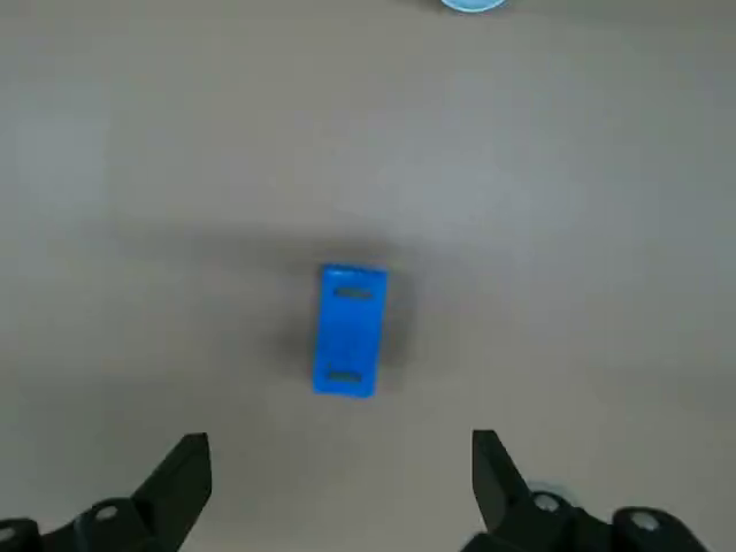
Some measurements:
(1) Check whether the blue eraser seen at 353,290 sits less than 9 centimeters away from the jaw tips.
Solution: No
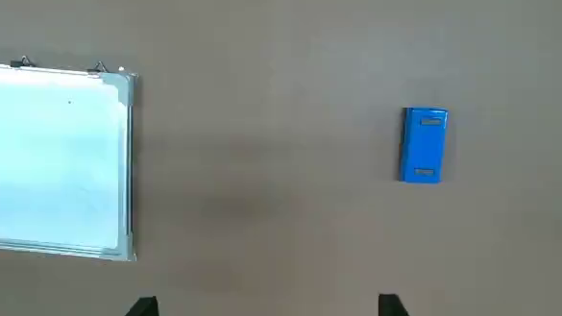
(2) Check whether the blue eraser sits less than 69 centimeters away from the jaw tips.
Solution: Yes
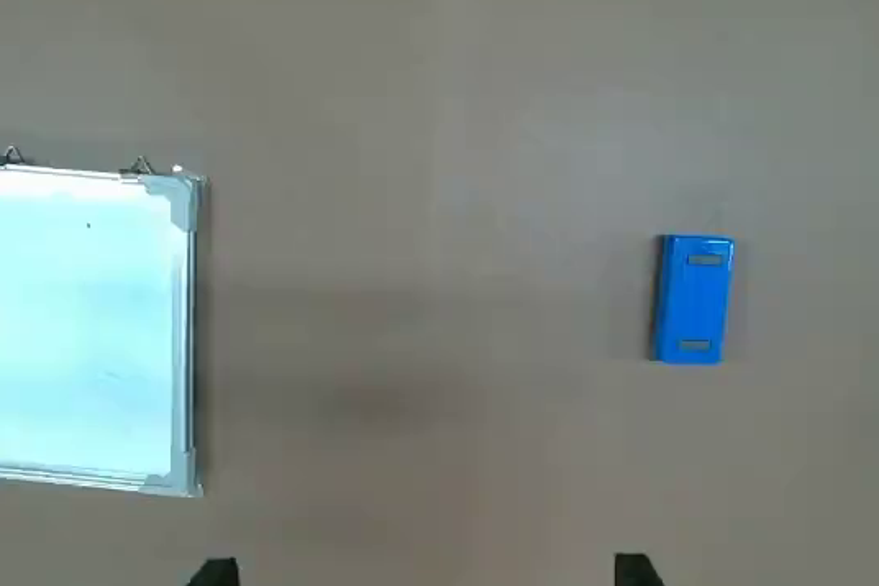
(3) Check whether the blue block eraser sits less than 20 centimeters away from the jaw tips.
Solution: No
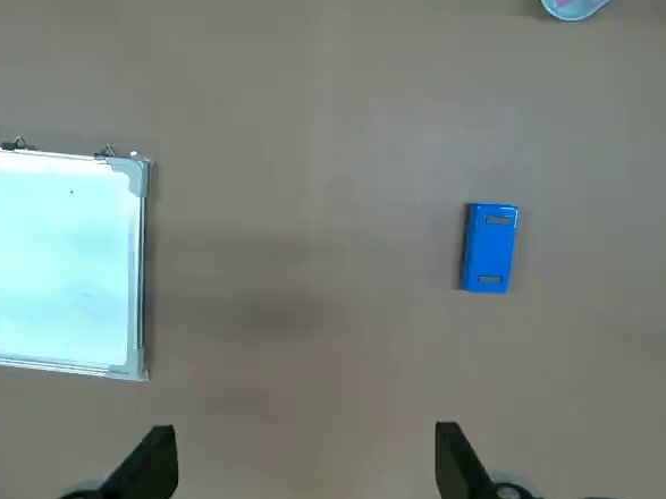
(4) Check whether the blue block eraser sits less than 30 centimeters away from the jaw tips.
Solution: No
